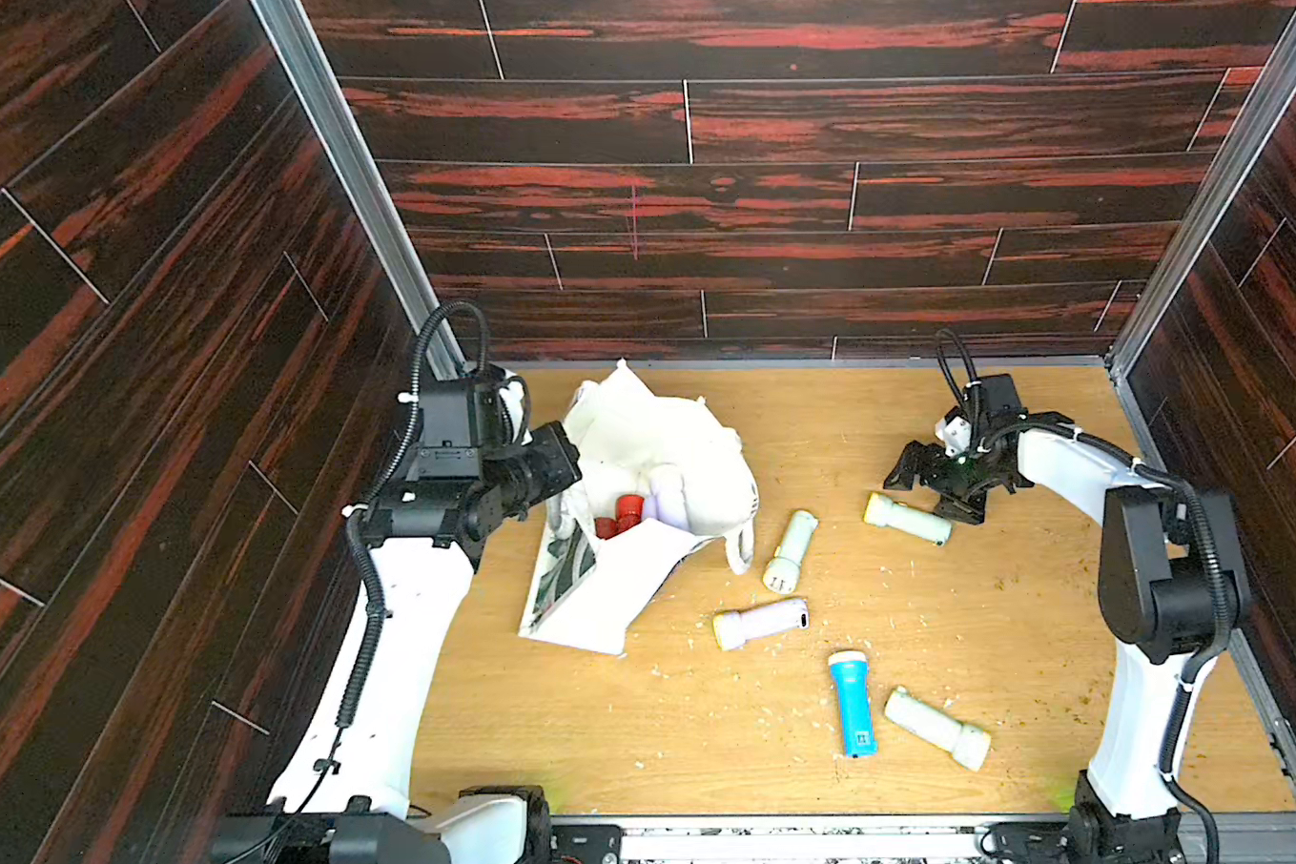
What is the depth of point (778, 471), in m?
1.07
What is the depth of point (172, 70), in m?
0.67
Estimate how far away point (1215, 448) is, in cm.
100.2
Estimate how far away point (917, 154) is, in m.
0.93
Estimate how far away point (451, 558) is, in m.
0.50
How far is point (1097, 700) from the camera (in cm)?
85.4
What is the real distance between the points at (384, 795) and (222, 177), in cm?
67.1
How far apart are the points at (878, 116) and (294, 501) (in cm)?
87.0
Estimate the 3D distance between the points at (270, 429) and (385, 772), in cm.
56.1
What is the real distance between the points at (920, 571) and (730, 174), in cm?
60.7
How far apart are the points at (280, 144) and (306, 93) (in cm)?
8.2
